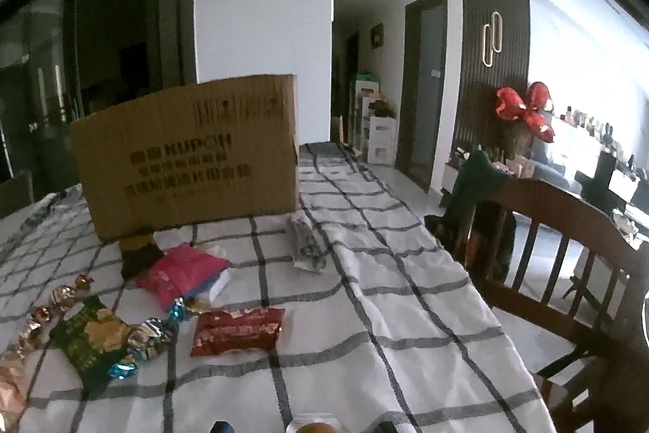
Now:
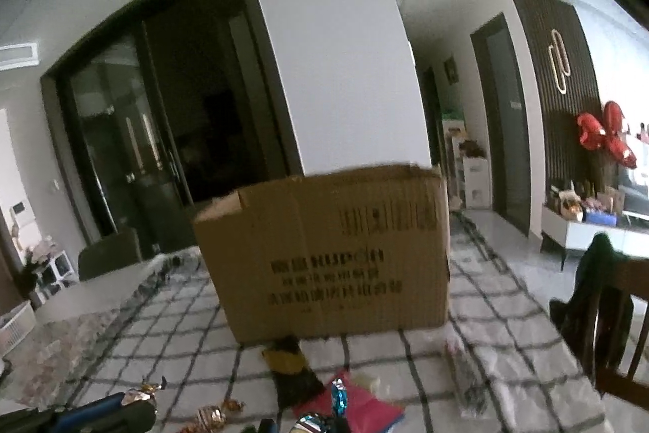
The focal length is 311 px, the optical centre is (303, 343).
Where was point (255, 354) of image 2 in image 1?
[113, 247]
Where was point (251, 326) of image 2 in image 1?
[112, 221]
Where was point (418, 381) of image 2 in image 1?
[258, 249]
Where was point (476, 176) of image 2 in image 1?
[382, 134]
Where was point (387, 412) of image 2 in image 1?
[215, 263]
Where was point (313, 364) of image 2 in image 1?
[163, 246]
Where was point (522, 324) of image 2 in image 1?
[379, 213]
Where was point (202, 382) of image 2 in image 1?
[64, 275]
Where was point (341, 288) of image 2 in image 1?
[191, 173]
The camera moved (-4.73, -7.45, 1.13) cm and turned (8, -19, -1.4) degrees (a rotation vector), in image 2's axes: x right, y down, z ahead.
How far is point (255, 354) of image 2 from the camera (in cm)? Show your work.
Match in image 1: (113, 247)
Lens distortion: too large to triangulate
Depth by eye ≈ 32.5 cm
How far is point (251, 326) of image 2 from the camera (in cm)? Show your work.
Match in image 1: (112, 221)
Lens distortion: too large to triangulate
Depth by eye ≈ 32.4 cm
